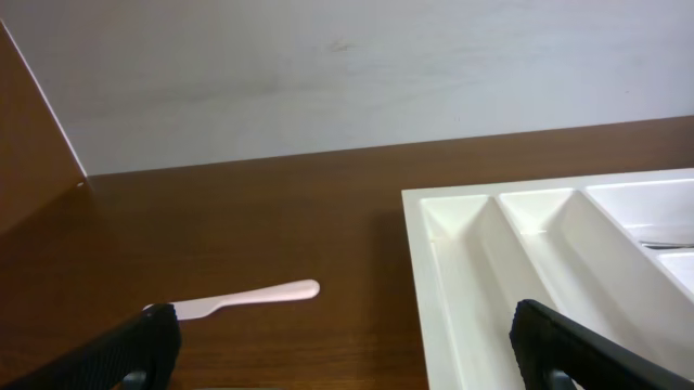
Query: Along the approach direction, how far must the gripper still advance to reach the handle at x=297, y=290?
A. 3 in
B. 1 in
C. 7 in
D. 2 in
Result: C.
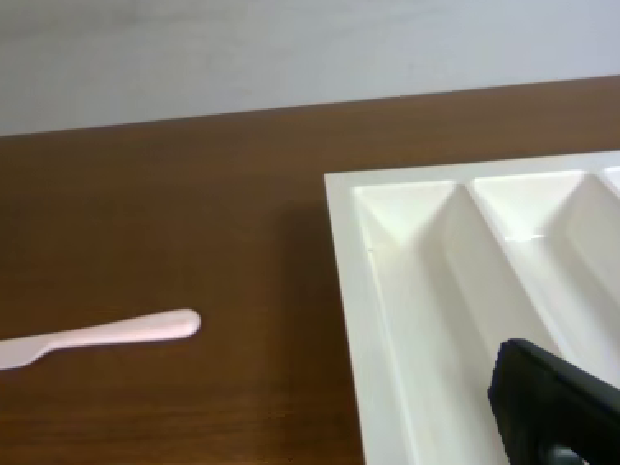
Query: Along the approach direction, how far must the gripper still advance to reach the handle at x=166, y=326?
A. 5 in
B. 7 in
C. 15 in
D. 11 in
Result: B.
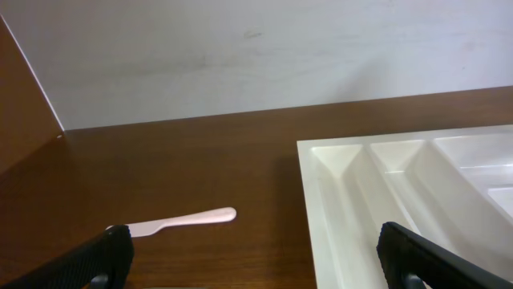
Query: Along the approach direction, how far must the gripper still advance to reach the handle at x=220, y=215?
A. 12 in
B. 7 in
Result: B.
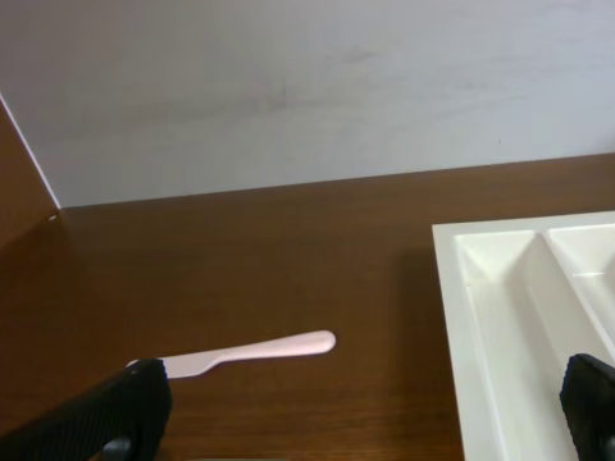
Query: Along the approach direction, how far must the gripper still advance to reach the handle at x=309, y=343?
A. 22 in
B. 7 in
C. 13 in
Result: B.
